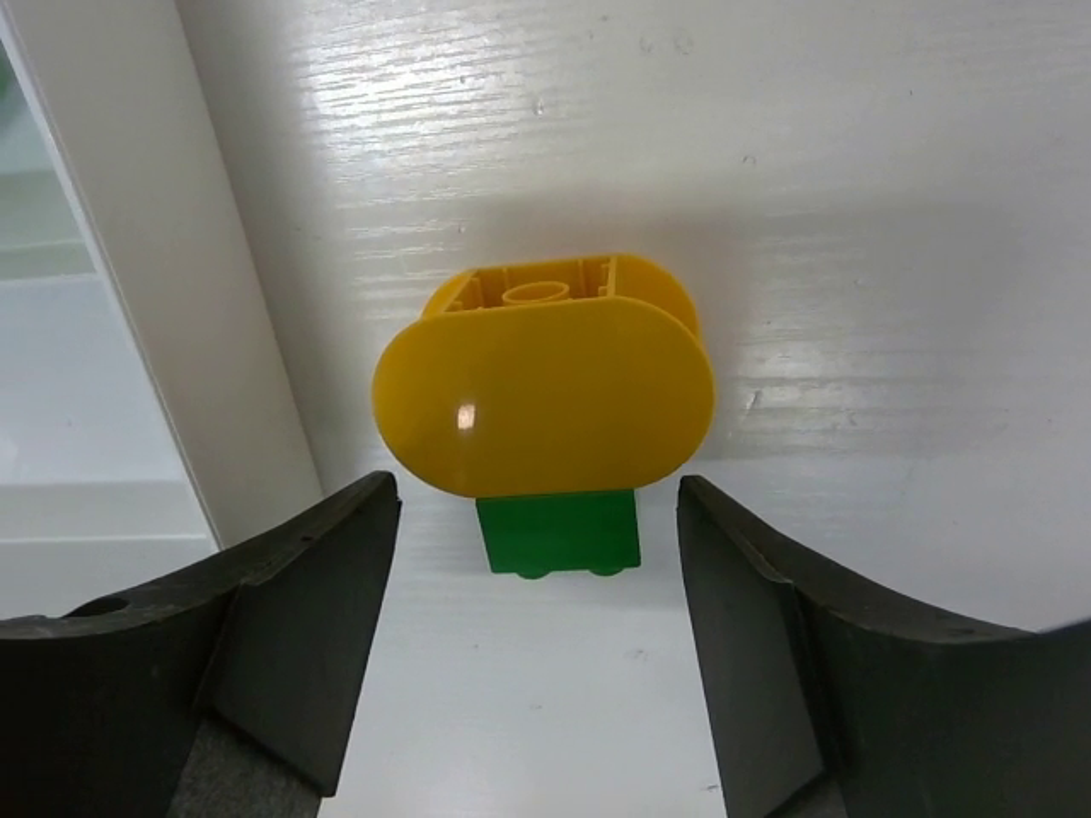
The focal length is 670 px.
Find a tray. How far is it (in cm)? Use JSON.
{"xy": [121, 256], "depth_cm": 10.9}
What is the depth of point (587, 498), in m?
0.128
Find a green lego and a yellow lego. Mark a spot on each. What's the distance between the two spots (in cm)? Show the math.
Green lego: at (559, 532), depth ≈ 13.1 cm
Yellow lego: at (542, 396), depth ≈ 11.4 cm
Offset in the image plane ≈ 2.7 cm
Depth offset = 13.1 - 11.4 = 1.7 cm
Total distance = √(offset in the image plane² + depth offset²) = √(2.7² + 1.7²) = 3.2 cm
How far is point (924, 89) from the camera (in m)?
0.119
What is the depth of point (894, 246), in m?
0.131
